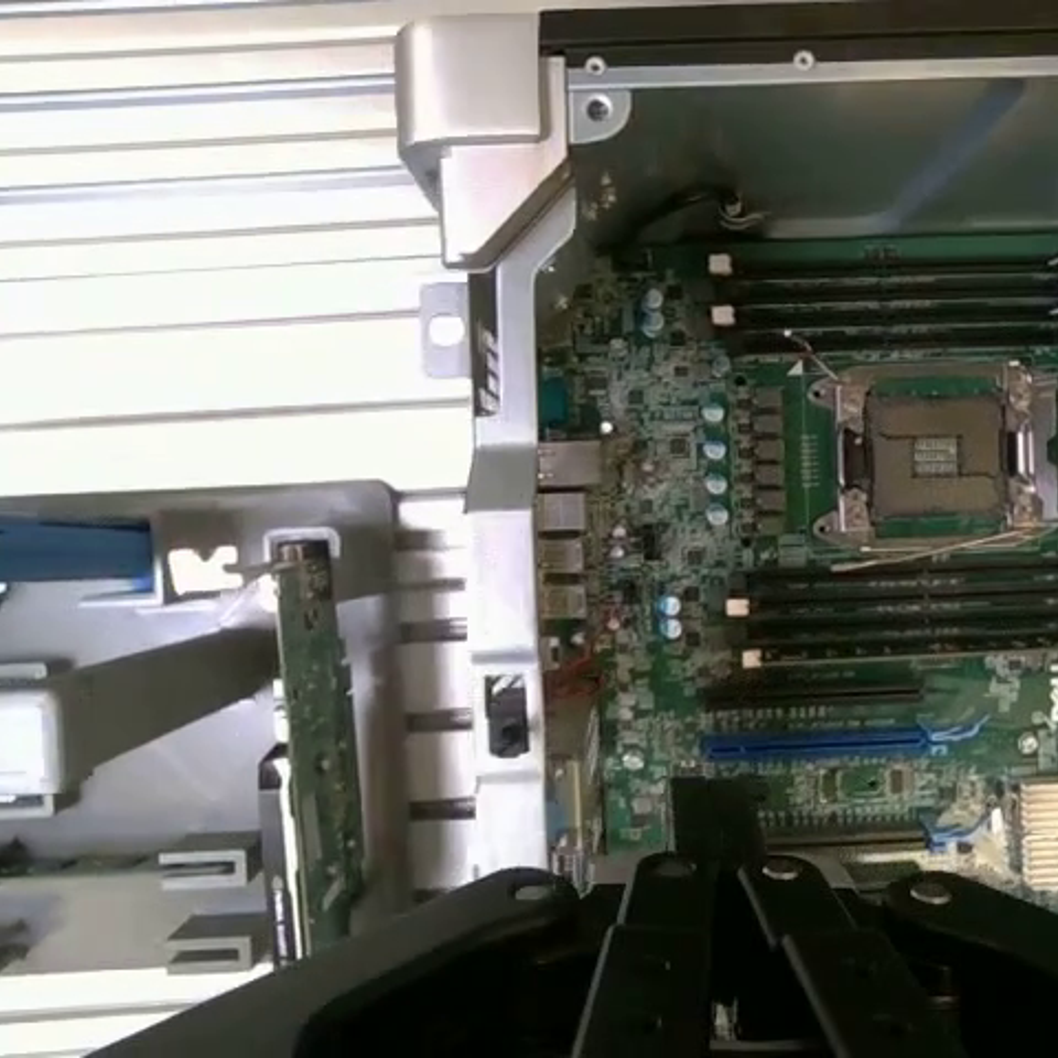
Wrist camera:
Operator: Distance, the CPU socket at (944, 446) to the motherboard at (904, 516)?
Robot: 3.4 cm.
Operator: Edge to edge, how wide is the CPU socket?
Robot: 8.3 cm.
